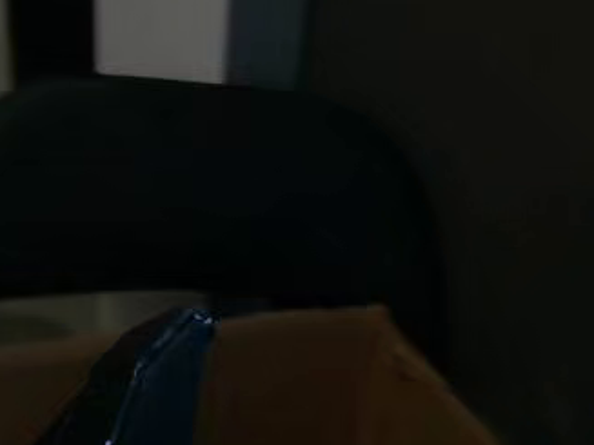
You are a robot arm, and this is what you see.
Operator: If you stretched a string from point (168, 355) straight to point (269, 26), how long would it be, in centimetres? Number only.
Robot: 62.1
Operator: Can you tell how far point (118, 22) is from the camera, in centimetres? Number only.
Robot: 69.6
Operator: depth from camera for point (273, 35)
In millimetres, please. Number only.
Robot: 691
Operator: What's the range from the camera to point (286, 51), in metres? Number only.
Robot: 0.713
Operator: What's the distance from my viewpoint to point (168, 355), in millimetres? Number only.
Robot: 93
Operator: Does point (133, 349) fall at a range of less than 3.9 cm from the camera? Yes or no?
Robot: No
